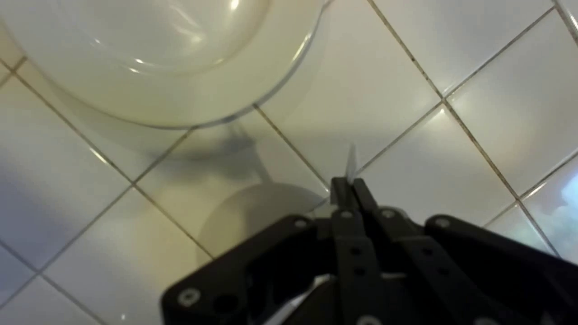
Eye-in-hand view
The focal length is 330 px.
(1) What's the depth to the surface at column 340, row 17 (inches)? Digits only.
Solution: 9.4
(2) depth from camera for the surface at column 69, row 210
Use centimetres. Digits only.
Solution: 26.3
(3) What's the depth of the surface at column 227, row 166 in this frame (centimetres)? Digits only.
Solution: 26.2
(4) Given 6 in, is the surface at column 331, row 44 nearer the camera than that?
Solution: No.
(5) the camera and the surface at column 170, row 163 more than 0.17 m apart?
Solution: Yes.
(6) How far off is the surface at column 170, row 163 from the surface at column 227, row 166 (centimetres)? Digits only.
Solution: 4.4
